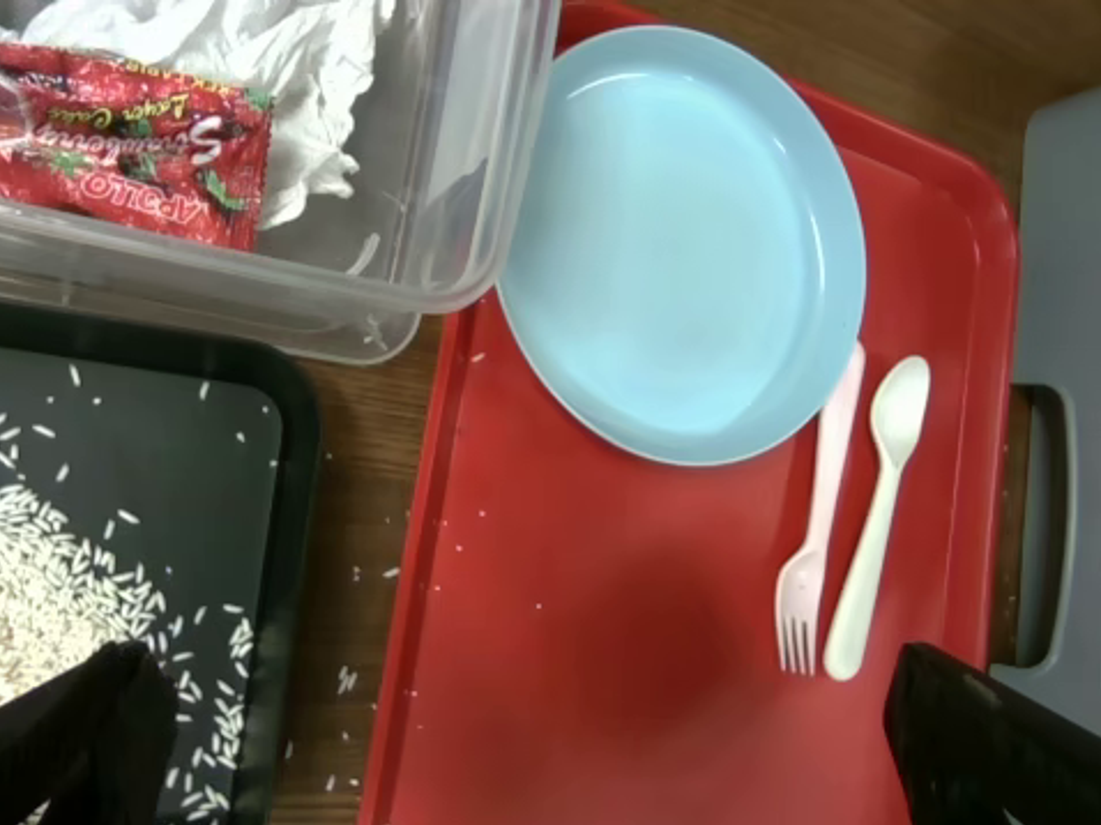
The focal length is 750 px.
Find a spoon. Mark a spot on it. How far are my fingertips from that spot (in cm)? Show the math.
Where the fingertips would meet: at (524, 682), depth ≈ 9.5 cm
Spoon: at (901, 399), depth ≈ 36.2 cm
Forward = object depth − fingertip depth = 36.2 − 9.5 = 26.7 cm
Right of the fingertips ≈ 18.1 cm
Down from the fingertips ≈ -4.2 cm
Distance = √(forward² + right² + down²) = √(26.7² + 18.1² + (-4.2)²) = 32.5 cm
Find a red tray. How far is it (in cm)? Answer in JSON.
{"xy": [593, 706], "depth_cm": 30.6}
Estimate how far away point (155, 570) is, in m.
0.250
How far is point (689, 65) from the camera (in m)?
0.324
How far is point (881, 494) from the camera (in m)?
0.355
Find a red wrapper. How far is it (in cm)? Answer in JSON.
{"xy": [123, 141], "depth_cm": 22.0}
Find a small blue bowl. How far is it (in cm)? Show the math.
Location: (685, 279)
Opposite edges: (644, 454), (740, 51)
Size in pixels = √((740 − 644)² + (454 − 51)²) = 414 px
Real size ≈ 18.2 cm
Distance from the camera = focal length × real size ÷ size in pixels = 750 × 18.2 ÷ 414 = 33.0 cm
